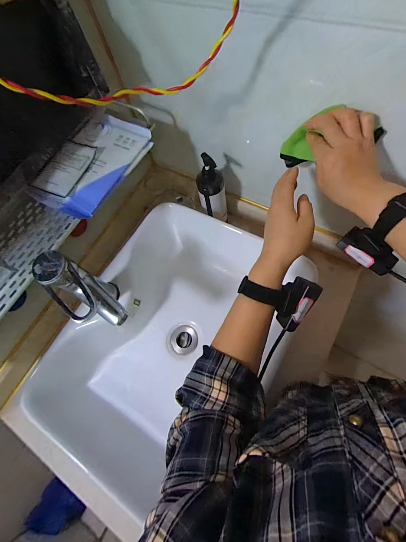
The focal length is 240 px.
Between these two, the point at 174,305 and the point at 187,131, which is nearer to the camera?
the point at 187,131

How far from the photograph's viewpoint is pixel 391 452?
0.171 m

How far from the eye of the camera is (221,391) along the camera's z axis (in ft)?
0.889

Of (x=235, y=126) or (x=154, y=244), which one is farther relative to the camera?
(x=154, y=244)

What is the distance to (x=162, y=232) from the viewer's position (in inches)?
21.26

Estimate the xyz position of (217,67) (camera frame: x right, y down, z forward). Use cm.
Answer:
(2.1, -30.4, 36.2)

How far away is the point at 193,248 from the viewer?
0.573 metres

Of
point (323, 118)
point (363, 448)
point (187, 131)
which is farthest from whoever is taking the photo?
point (187, 131)

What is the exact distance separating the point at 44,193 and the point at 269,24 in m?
0.383

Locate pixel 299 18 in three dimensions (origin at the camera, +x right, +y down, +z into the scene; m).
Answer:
(0.107, -0.280, 0.269)

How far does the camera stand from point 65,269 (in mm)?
311

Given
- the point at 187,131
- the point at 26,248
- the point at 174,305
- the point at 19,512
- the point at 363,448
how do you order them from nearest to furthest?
the point at 363,448 < the point at 26,248 < the point at 187,131 < the point at 174,305 < the point at 19,512

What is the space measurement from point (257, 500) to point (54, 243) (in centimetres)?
40.1

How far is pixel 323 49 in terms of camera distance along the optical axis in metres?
0.281

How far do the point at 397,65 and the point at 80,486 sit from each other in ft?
3.013

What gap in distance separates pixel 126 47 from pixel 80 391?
25.15 inches

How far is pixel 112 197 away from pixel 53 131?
20.3 centimetres

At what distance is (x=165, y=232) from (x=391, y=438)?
47.8 cm

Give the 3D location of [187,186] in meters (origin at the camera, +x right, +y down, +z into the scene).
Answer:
(-0.041, -0.220, 0.629)

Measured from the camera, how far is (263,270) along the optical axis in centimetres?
30.9

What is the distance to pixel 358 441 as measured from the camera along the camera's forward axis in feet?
0.598

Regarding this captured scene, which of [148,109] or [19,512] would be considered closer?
[148,109]

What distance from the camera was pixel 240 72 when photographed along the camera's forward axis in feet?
1.136
